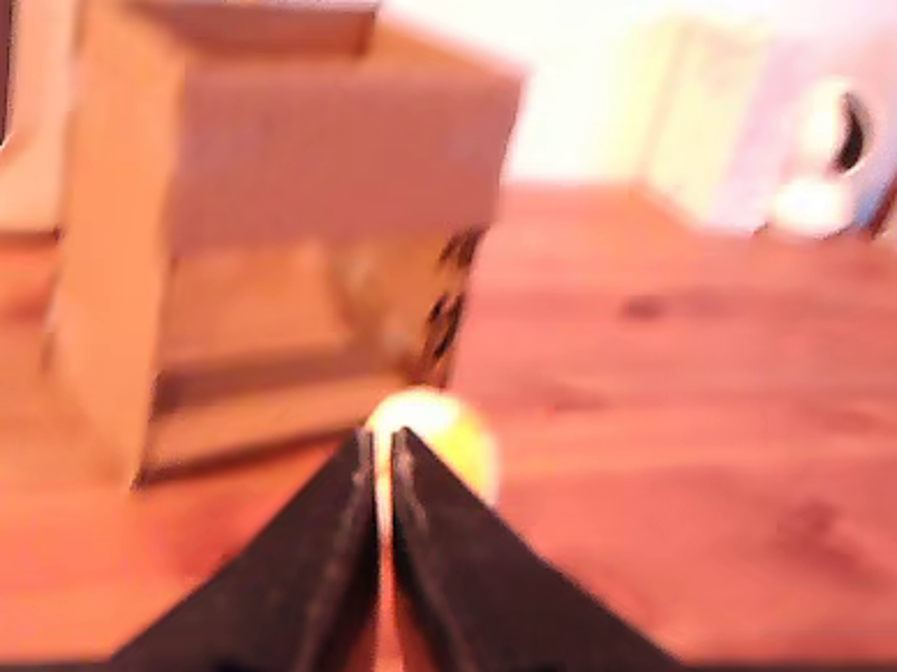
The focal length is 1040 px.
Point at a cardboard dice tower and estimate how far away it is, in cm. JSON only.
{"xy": [283, 181], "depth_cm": 37.9}
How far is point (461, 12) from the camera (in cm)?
78.1
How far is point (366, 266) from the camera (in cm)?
44.2
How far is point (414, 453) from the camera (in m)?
0.12
